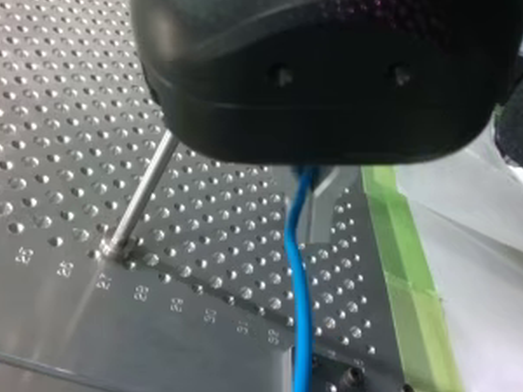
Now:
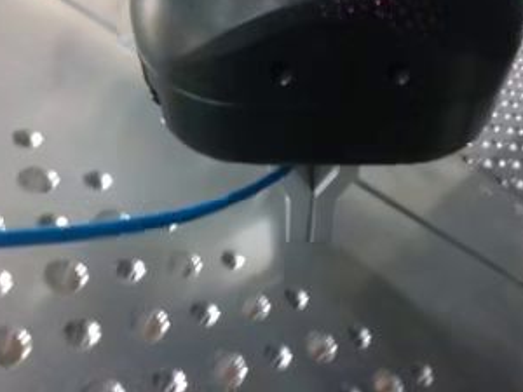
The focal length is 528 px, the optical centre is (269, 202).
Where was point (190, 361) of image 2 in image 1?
out of view
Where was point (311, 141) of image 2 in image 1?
on the gripper
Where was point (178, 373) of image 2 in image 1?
out of view
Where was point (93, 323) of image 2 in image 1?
out of view
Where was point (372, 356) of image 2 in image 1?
out of view
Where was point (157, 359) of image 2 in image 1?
out of view
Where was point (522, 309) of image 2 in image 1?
out of view
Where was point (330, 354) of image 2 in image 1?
out of view
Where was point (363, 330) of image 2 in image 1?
out of view
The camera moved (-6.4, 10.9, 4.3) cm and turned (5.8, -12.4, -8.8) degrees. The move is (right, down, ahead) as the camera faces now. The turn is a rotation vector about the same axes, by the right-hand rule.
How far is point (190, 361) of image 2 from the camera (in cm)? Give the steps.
In image 1: out of view, so can't triangulate
Estimated depth ≈ 11.3 cm
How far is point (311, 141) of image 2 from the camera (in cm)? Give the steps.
In image 1: it moves with the camera, so can't triangulate
Estimated depth ≈ 8.8 cm
